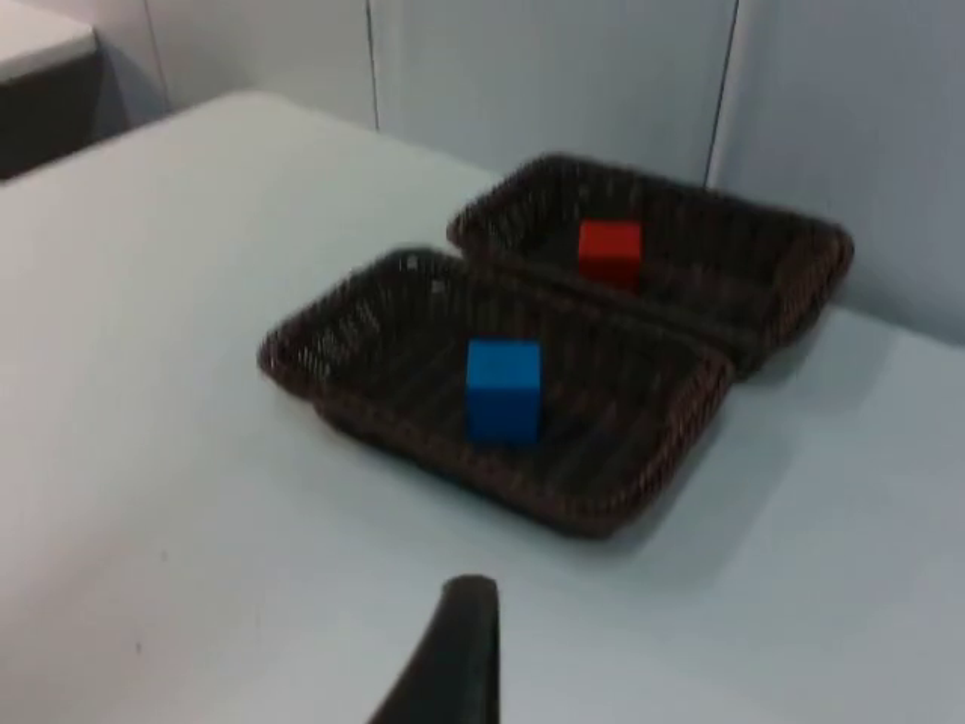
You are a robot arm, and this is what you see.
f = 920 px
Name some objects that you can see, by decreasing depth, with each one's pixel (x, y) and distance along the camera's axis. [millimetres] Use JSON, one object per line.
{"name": "dark brown wicker basket", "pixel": [745, 279], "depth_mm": 779}
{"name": "red cube", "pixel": [609, 252], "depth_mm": 716}
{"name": "dark brown wicker basket", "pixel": [380, 356], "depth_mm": 698}
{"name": "blue cube", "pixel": [502, 377], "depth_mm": 601}

